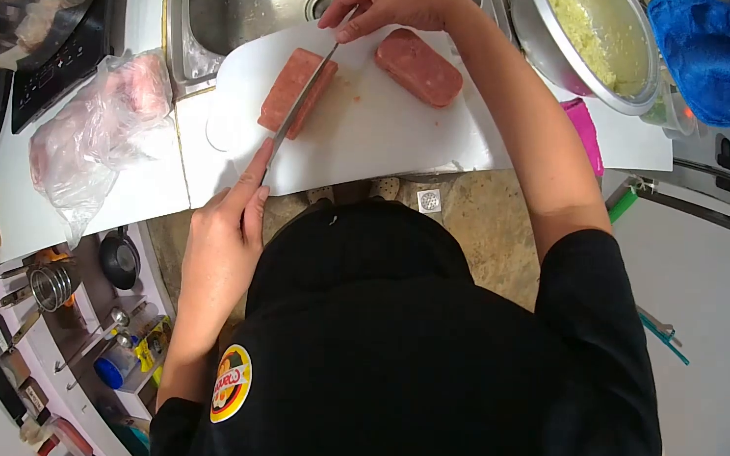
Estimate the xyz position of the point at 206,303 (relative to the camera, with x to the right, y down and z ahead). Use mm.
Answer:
(-132, 63, 223)

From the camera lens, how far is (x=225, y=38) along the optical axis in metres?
0.406

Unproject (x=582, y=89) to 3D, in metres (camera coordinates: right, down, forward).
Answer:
(0.271, -0.173, 0.271)

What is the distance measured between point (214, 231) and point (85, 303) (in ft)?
3.840

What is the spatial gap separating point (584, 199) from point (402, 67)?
0.699ft

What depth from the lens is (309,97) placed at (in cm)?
27.2

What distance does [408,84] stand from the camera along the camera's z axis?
0.297m

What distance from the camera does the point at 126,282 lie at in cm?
115.6

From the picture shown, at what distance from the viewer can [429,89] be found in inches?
11.41

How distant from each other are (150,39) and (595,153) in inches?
25.58

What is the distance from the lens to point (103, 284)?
3.585ft

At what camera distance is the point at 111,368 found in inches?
33.28

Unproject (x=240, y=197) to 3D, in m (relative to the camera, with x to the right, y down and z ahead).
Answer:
(-0.102, -0.026, 0.233)

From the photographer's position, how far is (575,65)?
21.7 cm

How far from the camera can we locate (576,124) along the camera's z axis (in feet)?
1.054

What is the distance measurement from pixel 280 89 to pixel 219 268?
7.05 inches
